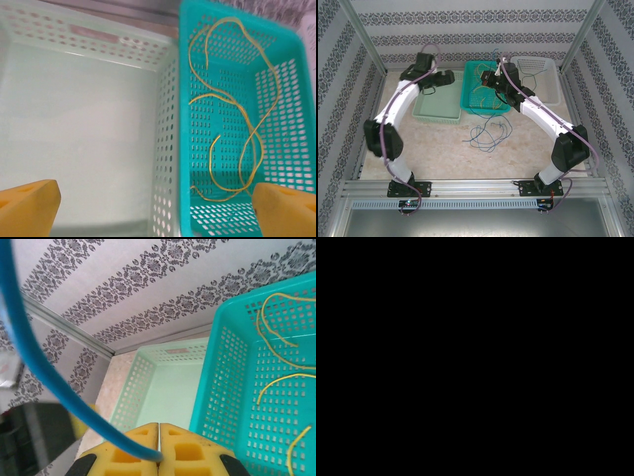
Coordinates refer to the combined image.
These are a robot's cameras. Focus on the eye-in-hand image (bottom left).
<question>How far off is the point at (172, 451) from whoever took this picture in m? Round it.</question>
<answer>0.07 m</answer>
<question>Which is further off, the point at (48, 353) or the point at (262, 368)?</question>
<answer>the point at (48, 353)</answer>
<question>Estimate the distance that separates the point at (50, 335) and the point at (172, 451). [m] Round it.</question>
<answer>0.75 m</answer>
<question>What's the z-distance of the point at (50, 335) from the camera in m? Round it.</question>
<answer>0.69 m</answer>
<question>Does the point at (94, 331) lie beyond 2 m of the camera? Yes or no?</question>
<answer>no</answer>
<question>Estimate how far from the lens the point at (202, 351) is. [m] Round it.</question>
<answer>0.41 m</answer>
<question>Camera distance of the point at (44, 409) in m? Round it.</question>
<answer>0.17 m</answer>
